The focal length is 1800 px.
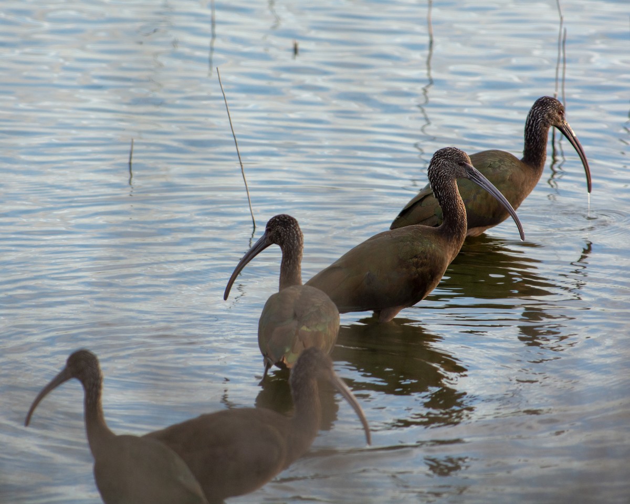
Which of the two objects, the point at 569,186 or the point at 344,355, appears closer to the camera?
the point at 344,355

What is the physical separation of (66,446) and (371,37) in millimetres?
20170

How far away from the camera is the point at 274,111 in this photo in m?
24.0

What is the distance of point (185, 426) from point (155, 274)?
6.68m

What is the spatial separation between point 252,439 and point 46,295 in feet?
19.0

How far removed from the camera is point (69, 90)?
976 inches

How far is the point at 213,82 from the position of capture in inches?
1013

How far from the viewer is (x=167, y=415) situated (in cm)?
984

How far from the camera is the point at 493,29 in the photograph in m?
32.7

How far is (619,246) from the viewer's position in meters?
16.5

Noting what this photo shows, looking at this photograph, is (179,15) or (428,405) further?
(179,15)

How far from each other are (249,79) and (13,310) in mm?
14010

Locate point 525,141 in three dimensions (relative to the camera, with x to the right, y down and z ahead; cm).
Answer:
(212, -112, 1816)

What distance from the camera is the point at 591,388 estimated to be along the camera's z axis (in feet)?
35.3

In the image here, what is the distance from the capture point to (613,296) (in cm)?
1399

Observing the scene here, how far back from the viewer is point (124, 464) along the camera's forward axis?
7125mm

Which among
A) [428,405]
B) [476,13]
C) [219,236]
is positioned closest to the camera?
[428,405]

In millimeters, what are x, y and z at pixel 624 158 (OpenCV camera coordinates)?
(3655, -1107, 21219)

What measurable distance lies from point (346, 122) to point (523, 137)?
224cm

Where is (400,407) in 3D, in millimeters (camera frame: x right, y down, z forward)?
(496, 899, 10383)

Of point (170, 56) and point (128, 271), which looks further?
point (170, 56)

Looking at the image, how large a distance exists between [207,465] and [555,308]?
21.6 ft

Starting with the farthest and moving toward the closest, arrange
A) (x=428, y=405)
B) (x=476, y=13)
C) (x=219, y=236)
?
1. (x=476, y=13)
2. (x=219, y=236)
3. (x=428, y=405)
